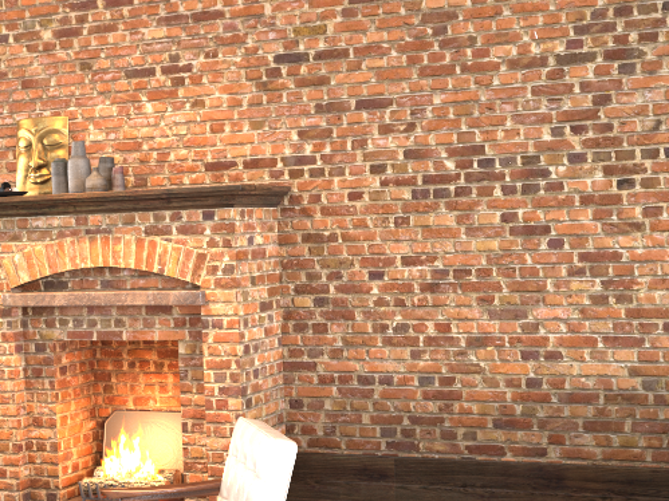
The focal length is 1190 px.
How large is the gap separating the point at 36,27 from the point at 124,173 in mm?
1164

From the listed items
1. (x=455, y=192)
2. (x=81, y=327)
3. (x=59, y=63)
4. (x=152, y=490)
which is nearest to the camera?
(x=152, y=490)

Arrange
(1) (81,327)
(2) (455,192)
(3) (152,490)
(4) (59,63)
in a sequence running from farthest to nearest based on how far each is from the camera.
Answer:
(4) (59,63) → (1) (81,327) → (2) (455,192) → (3) (152,490)

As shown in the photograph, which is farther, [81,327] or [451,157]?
[81,327]

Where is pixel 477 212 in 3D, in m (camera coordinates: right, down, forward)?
(0.81, -0.21, 6.67)

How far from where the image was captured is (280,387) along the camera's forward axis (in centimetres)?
716

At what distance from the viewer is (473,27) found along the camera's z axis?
6.65 metres

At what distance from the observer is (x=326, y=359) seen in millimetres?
7072

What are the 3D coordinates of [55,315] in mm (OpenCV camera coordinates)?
(-1708, 399, 7296)

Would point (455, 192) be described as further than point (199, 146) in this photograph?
No

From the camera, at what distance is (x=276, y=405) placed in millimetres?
7099

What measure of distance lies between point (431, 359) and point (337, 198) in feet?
3.59

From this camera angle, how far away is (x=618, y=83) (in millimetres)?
6343

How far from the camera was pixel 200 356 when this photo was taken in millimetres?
6902

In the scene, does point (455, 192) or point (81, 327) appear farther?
point (81, 327)

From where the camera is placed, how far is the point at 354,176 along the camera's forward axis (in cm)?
696

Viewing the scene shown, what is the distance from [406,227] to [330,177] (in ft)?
1.84

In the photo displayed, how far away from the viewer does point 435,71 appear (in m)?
6.74

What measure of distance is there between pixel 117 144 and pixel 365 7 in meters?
1.86

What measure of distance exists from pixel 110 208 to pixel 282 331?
125cm

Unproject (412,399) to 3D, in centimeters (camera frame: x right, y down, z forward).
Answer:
(45, 87, 686)

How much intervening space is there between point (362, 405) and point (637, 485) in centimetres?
163

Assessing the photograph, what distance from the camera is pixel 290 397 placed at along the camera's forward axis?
7.17 meters
